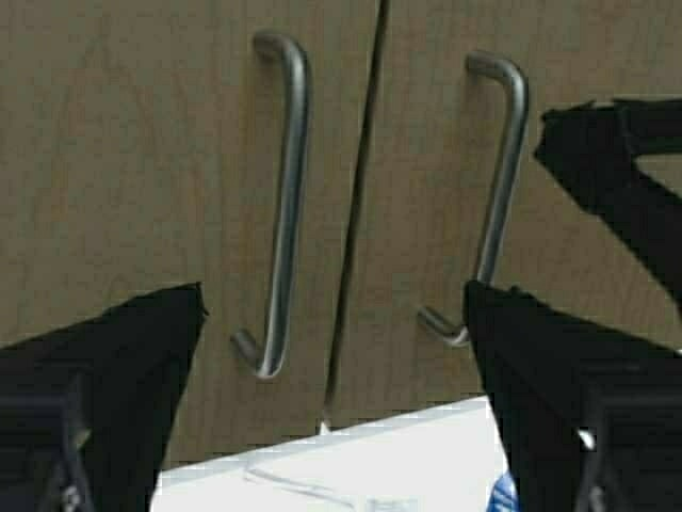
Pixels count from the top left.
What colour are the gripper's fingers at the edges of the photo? The gripper's fingers are black.
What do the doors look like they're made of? They seem to be made of wood or a wood-look laminate.
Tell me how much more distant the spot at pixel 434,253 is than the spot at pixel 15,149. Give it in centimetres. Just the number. 8.5
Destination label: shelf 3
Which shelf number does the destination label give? The label gives shelf 3.
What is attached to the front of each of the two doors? A long bar handle
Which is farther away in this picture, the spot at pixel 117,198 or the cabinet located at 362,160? cabinet located at 362,160
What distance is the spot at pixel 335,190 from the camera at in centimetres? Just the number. 23.8
